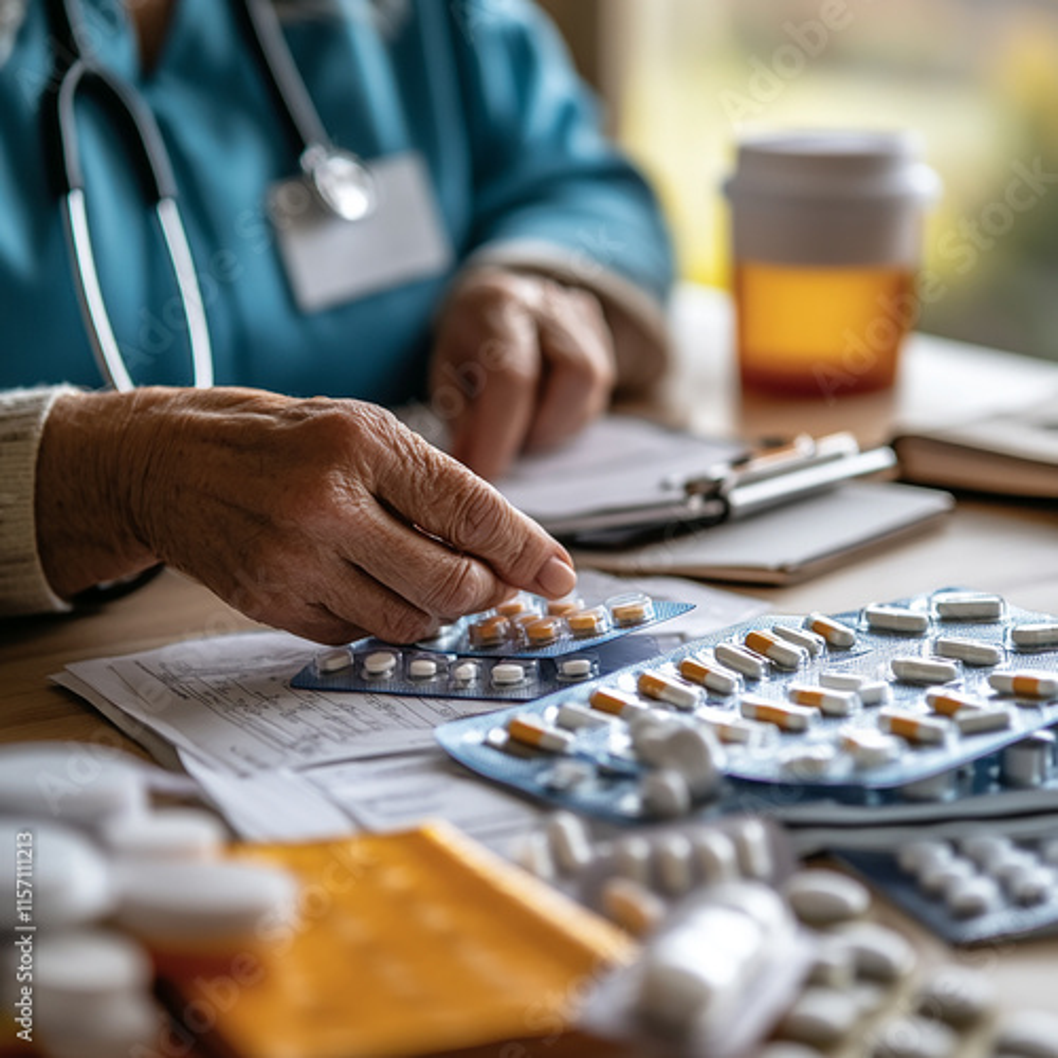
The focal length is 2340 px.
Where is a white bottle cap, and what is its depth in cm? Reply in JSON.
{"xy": [830, 197], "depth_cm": 93.4}
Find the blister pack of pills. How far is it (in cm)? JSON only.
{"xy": [464, 669], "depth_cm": 64.8}
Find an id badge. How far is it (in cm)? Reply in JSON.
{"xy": [365, 240], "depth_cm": 98.2}
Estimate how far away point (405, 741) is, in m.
0.614
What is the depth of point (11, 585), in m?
0.703
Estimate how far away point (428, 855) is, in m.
0.533
